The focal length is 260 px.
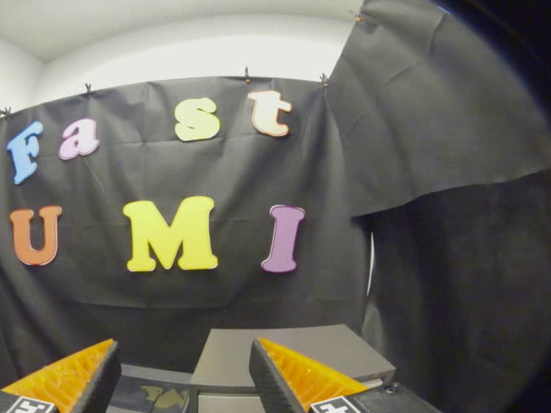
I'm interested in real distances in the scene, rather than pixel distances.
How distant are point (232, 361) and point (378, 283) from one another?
0.66 meters

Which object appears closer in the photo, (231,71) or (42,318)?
(42,318)

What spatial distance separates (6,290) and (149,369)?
3.038 feet

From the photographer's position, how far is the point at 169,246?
91.3 centimetres

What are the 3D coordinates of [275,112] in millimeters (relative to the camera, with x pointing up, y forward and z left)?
(485, 1129, -28)

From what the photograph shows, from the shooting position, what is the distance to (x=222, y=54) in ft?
3.93

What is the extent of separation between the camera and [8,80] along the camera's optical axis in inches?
32.30

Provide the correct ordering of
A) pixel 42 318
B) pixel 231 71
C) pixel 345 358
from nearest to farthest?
pixel 345 358, pixel 42 318, pixel 231 71

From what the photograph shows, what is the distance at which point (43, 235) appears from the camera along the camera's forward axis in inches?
32.06

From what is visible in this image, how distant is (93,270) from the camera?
2.751 feet

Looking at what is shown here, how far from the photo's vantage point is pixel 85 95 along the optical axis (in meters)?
0.99

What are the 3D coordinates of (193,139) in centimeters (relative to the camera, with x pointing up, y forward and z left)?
(32.6, 102.6, 32.0)

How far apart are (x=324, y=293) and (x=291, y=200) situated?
0.44 metres

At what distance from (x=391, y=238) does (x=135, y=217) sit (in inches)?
37.68

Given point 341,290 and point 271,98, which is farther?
point 271,98

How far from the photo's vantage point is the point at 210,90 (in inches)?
43.64

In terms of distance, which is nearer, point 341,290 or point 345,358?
point 345,358

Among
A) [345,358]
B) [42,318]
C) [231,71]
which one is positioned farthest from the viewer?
[231,71]

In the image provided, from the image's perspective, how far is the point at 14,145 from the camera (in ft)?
2.75

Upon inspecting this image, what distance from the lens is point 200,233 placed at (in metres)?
0.95

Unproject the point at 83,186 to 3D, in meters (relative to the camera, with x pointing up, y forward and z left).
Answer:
(0.128, 0.892, 0.790)

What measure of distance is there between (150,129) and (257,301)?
3.053ft

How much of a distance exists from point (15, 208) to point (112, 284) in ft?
2.34
